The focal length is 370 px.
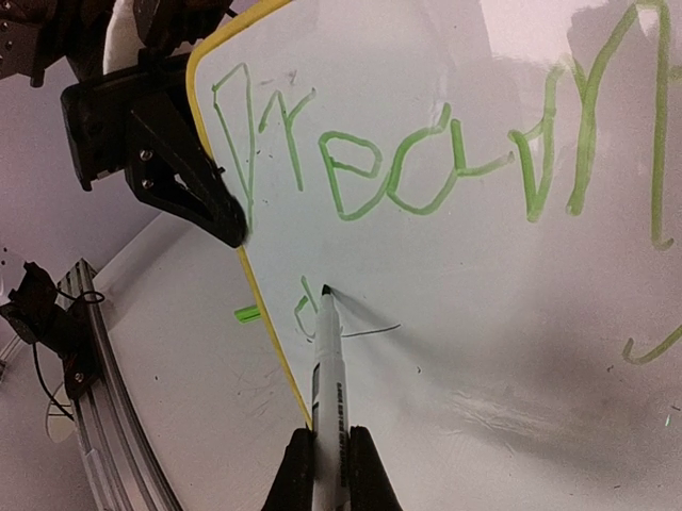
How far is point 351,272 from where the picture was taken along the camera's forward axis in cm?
12.9

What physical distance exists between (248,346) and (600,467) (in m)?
0.334

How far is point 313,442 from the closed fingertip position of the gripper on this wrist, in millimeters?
11

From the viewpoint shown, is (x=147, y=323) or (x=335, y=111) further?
(x=147, y=323)

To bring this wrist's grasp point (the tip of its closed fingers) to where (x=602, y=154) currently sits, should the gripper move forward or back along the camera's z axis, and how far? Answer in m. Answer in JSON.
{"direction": "back", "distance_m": 0.032}

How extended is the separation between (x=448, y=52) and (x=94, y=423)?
0.495 m

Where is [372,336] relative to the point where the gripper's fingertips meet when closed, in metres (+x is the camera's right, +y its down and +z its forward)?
(0.013, -0.021, 0.044)

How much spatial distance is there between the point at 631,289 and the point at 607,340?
0.055ft

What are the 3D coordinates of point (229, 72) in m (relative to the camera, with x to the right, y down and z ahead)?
(-0.038, -0.068, 0.120)

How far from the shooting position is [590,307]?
3.04 inches

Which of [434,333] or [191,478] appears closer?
[434,333]

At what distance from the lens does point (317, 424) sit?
9.0cm

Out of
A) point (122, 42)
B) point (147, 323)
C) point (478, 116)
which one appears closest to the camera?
point (478, 116)

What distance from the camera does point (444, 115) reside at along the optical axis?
0.082 meters

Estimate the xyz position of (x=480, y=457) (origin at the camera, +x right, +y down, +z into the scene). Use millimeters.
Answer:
(62, 84, 130)

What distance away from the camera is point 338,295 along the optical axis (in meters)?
0.140

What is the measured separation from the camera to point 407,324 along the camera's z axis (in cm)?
12.3

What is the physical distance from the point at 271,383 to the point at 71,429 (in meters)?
0.304

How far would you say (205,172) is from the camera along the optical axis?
0.150 metres

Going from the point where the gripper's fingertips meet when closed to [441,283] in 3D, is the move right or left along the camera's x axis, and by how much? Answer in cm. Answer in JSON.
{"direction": "right", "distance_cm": 3.0}

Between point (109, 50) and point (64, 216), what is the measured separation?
1.800 ft

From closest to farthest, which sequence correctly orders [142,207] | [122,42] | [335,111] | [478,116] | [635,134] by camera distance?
[635,134] → [478,116] → [335,111] → [122,42] → [142,207]

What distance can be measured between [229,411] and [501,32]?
357mm

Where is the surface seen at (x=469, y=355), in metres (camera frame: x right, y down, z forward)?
(0.044, 0.032, 0.111)

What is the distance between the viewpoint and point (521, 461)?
0.116m

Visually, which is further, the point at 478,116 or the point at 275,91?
the point at 275,91

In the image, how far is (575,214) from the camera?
72 millimetres
